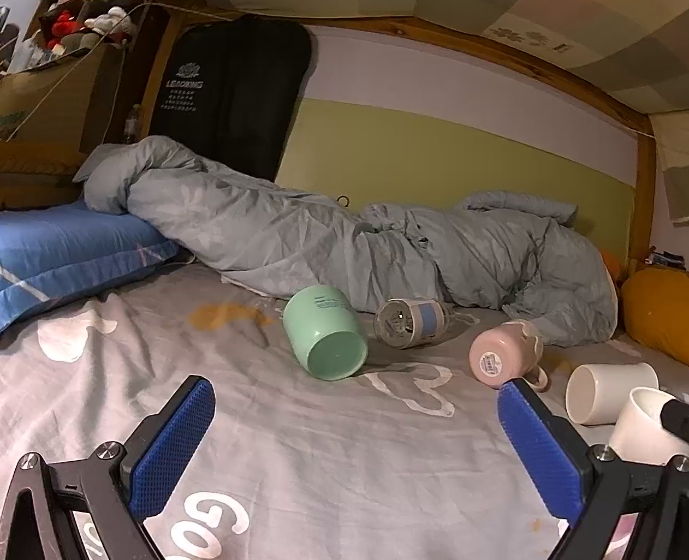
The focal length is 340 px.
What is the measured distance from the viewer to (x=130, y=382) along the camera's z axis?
23.9cm

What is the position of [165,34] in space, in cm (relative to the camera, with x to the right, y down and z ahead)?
(-68.3, -92.7, 87.7)

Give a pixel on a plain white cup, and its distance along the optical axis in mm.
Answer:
[610, 389], 276 mm

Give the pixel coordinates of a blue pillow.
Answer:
(28, 261)

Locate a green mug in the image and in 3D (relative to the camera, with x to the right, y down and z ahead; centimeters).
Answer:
[326,332], at (-1.9, 5.5, 34.8)

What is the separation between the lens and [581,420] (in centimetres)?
29.3

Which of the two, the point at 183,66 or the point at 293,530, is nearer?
the point at 293,530

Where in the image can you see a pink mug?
(500, 354)

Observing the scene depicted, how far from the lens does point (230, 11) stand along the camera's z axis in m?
0.841

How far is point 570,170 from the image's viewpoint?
1.026m

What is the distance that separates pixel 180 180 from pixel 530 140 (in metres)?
1.130

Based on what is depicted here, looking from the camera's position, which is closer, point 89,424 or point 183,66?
point 89,424

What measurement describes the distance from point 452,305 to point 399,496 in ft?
2.012

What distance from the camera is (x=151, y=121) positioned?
0.924 metres

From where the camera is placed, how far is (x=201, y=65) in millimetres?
884

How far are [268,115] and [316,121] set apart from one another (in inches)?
6.37

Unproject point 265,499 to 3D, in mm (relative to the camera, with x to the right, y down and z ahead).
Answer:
(-49, 133, 169)

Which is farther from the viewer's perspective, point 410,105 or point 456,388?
point 410,105

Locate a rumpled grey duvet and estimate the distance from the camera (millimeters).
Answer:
(356, 245), 656 millimeters

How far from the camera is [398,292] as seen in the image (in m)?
0.667

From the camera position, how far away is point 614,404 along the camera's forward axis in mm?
272

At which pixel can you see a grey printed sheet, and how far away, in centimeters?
(334, 469), 21.3 centimeters

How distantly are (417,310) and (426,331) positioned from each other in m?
0.035
